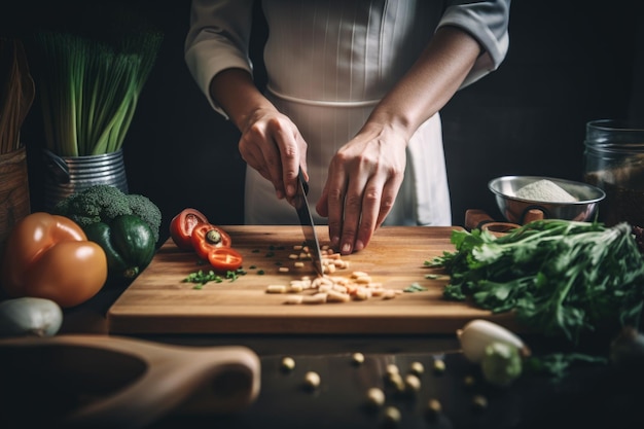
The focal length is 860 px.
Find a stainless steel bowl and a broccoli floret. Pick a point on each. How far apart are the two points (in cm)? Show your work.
Stainless steel bowl: at (546, 208), depth ≈ 119.2 cm
Broccoli floret: at (108, 207), depth ≈ 114.7 cm
Difference in the image plane ≈ 59.5 cm
Depth difference = 119.2 - 114.7 = 4.5 cm
Total distance = √(difference in the image plane² + depth difference²) = √(59.5² + 4.5²) = 59.7 cm
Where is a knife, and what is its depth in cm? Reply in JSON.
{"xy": [308, 222], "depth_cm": 114.0}
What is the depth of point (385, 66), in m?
1.289
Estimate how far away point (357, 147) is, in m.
1.120
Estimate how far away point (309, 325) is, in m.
0.989
